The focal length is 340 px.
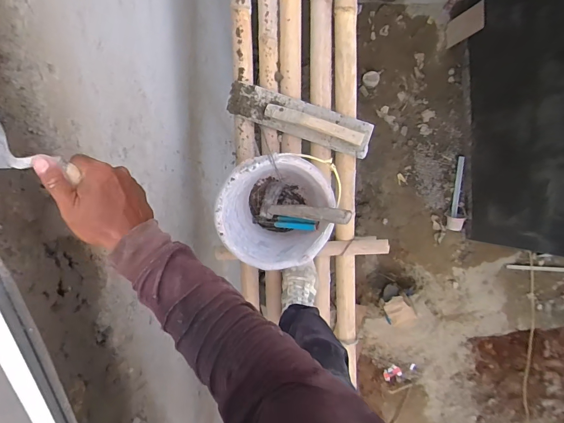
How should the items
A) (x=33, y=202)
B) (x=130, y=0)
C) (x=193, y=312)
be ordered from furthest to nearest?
(x=130, y=0)
(x=33, y=202)
(x=193, y=312)

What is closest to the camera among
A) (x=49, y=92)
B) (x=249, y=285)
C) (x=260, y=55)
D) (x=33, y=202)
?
(x=33, y=202)

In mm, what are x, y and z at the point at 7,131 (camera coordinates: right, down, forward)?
(-297, -86, 371)

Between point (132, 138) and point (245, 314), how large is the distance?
530 mm

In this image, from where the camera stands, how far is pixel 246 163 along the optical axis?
804 mm

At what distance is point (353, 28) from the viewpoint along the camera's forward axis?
0.905 meters

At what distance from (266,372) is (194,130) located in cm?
113.5

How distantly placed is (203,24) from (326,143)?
43.16 inches

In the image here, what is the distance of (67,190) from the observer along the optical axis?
35.9cm

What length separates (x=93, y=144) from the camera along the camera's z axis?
563 mm

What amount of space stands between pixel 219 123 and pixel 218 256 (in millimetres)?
766

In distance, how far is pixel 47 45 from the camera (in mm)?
451

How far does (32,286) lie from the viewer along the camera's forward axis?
1.310ft

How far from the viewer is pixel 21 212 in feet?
1.291

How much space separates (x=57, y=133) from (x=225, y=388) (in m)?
0.399

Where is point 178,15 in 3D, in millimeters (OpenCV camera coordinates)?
(-334, -635, 1108)

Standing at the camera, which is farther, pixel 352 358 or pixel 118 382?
pixel 352 358

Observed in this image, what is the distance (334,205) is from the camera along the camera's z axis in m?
0.807

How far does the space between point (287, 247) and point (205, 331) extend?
1.974 feet

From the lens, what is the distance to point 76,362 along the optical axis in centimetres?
48.8

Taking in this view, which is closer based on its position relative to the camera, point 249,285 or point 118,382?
point 118,382

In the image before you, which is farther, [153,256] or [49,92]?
[49,92]

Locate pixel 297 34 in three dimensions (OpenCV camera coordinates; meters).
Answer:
(0.041, -0.486, 0.938)
